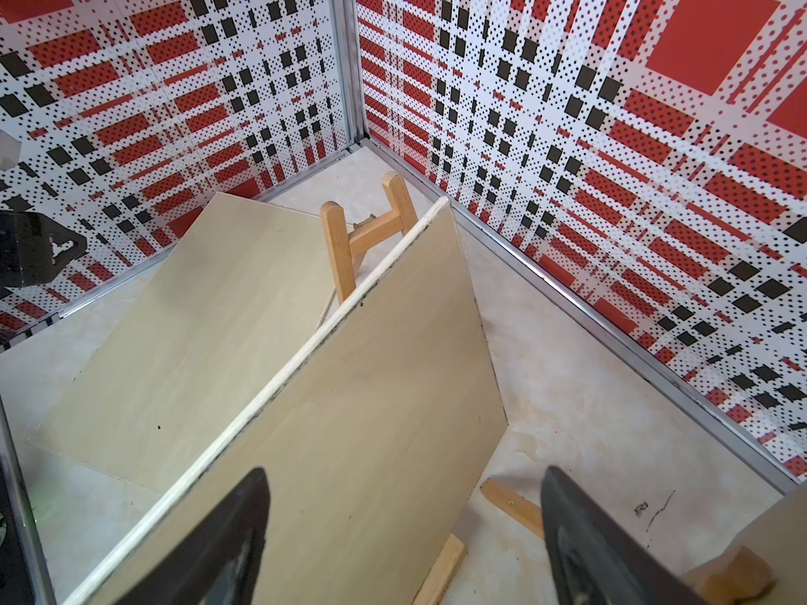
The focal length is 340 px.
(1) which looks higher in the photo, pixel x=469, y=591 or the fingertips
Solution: The fingertips.
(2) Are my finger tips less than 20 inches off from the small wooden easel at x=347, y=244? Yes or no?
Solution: Yes.
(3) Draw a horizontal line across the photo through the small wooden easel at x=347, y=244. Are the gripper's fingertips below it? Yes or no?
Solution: Yes.
